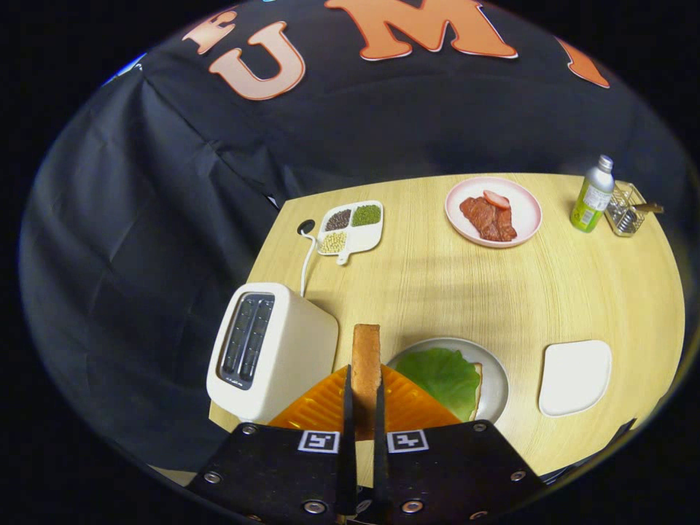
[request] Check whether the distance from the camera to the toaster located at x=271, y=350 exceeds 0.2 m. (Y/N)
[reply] Y
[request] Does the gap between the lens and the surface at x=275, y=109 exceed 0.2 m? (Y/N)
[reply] Y
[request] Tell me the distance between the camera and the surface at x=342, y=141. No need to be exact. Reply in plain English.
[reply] About 0.67 m from the camera.
